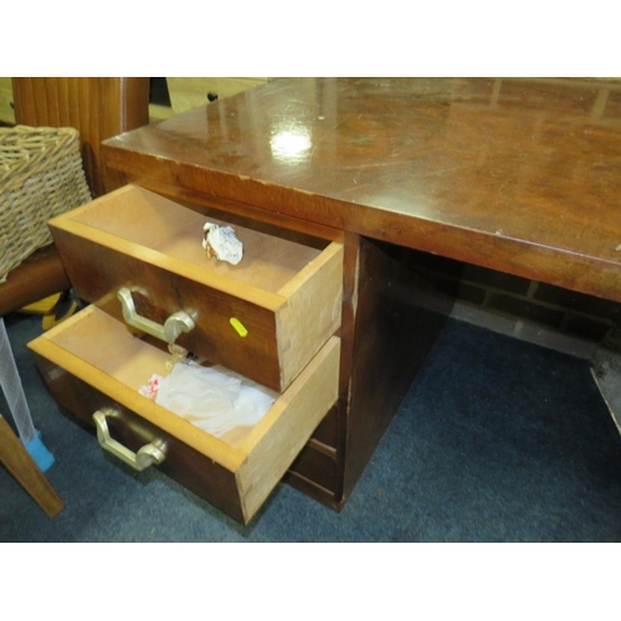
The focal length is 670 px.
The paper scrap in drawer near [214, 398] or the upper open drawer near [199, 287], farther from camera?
paper scrap in drawer

